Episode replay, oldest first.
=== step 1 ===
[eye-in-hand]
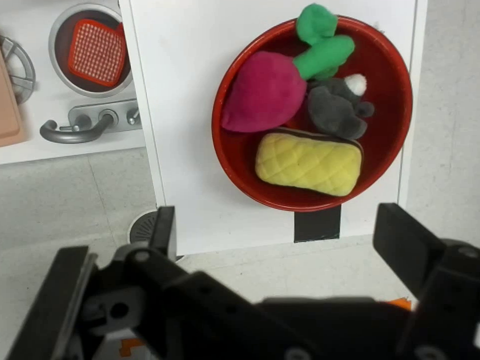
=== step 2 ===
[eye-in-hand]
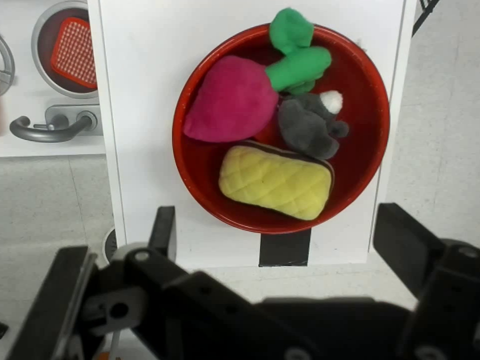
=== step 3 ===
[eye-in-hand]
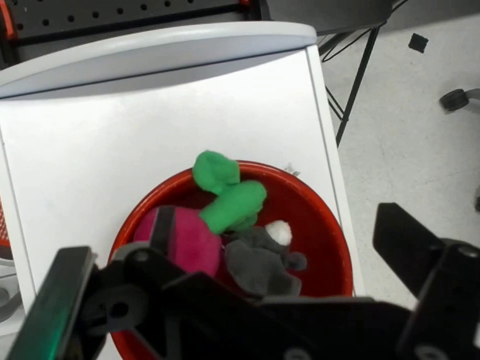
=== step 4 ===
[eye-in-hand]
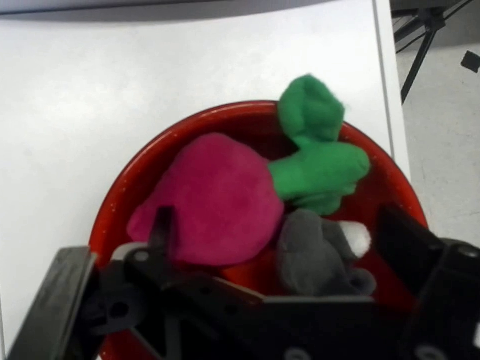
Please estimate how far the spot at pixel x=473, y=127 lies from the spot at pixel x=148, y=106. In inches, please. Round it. 49
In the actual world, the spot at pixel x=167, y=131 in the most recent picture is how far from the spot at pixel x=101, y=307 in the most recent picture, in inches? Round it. 3
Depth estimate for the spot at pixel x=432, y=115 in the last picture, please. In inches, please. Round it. 46
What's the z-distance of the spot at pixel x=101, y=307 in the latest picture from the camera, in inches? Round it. 4
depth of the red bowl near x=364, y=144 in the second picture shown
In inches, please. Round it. 11
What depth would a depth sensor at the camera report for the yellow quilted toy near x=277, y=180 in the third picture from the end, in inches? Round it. 11
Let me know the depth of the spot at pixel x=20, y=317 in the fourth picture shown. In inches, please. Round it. 8
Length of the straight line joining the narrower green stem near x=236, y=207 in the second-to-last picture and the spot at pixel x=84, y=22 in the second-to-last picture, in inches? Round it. 11
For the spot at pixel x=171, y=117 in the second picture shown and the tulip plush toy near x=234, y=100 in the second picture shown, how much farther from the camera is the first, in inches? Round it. 2
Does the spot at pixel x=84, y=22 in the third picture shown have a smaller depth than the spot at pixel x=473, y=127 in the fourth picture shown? Yes.
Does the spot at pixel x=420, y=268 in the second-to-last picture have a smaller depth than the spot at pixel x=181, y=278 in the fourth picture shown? No.
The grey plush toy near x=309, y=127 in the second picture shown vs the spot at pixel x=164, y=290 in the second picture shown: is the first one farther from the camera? Yes.
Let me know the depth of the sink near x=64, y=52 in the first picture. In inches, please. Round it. 25
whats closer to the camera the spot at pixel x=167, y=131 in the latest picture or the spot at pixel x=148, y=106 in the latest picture spot at pixel x=167, y=131 in the latest picture
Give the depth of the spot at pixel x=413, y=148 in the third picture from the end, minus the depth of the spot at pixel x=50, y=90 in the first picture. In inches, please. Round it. 24
